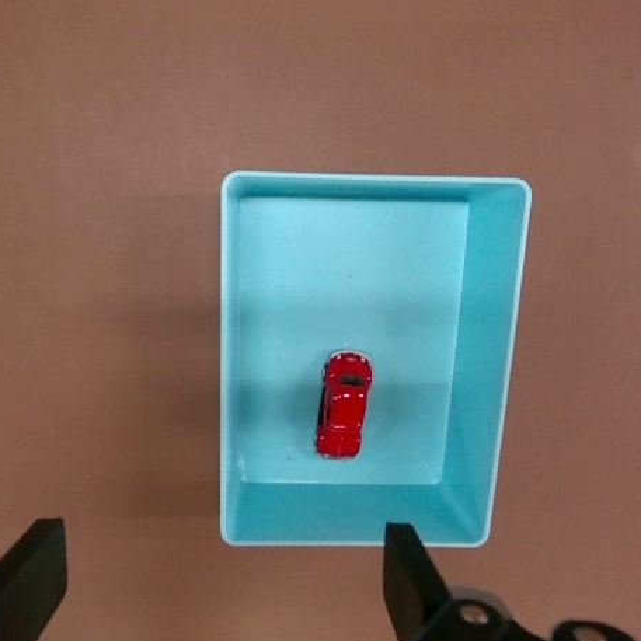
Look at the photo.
1. Give the pixel coordinates of the box. Don't guess: give 'NOT_FOUND' if it isn't shown.
(487, 352)
2. Find the car. Give the pixel, then the depth in millimetres. Don't guess: give 'NOT_FOUND' if it isn't shown.
(344, 407), 499 millimetres
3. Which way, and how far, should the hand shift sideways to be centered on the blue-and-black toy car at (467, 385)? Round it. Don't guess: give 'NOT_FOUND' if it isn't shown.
NOT_FOUND
